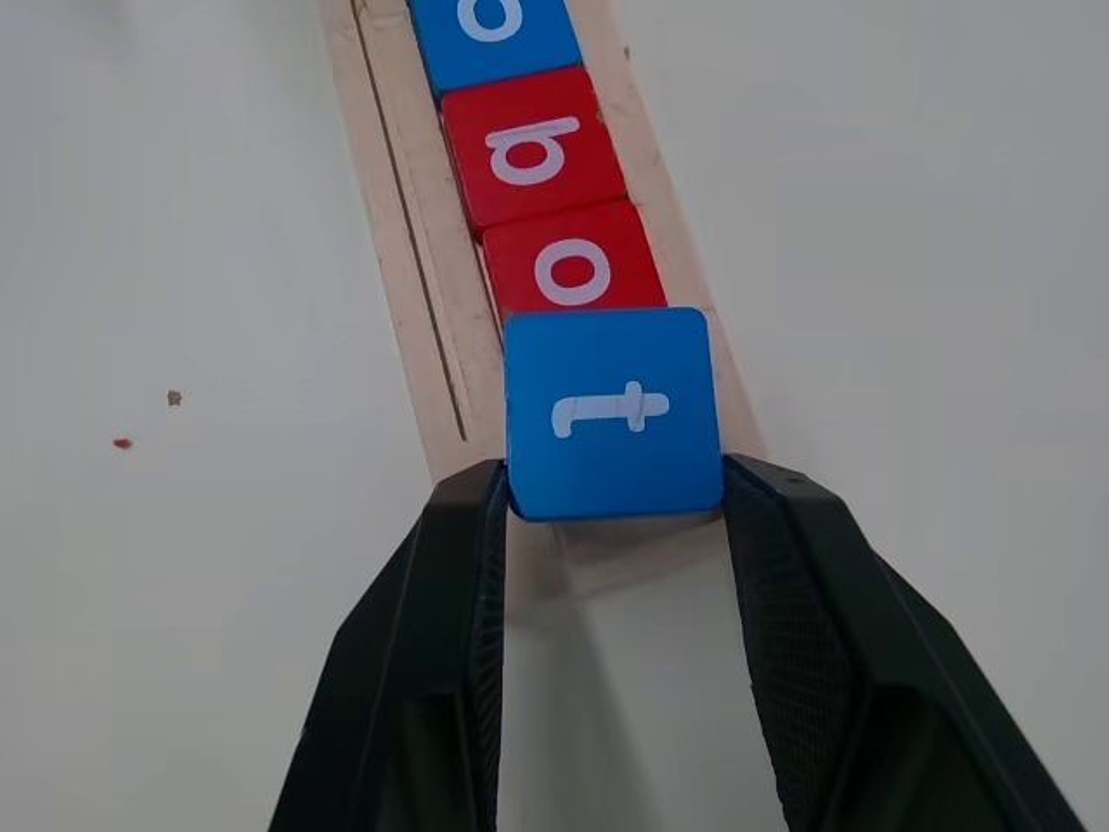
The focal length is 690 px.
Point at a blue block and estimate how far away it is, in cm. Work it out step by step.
Position in the image: (614, 437)
Endpoints: (607, 310), (617, 516)
Apparent span = sqrt((617 - 607)^2 + (516 - 310)^2) = 206 px
Actual span ≈ 3.0 cm
Depth = focal length * actual span / apparent span = 690 * 3.0 / 206 = 10.0 cm
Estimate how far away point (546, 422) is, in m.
0.096
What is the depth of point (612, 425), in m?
0.096
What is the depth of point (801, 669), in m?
0.070
